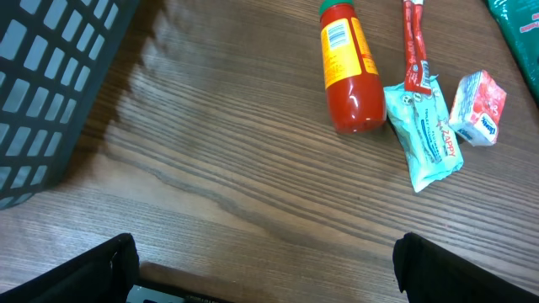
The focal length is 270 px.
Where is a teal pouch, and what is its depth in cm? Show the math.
Pixel: (418, 114)
Edges: (411, 92), (441, 179)
Size in the image = sqrt((441 - 411)^2 + (179 - 92)^2) = 92 px
True size ≈ 10.6 cm
Depth = focal length * true size / size in the image = 270 * 10.6 / 92 = 31.1 cm
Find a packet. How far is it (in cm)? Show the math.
Pixel: (480, 97)
Edges: (470, 143), (485, 70)
Size in the image = sqrt((485 - 470)^2 + (143 - 70)^2) = 75 px
True size ≈ 8.5 cm
Depth = focal length * true size / size in the image = 270 * 8.5 / 75 = 30.6 cm
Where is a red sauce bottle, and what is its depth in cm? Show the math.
Pixel: (354, 89)
Edges: (324, 69), (373, 61)
Size in the image = sqrt((373 - 324)^2 + (69 - 61)^2) = 50 px
True size ≈ 5.1 cm
Depth = focal length * true size / size in the image = 270 * 5.1 / 50 = 27.5 cm
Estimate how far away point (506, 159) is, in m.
0.341
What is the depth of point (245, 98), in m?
0.337
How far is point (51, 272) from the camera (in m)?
0.067
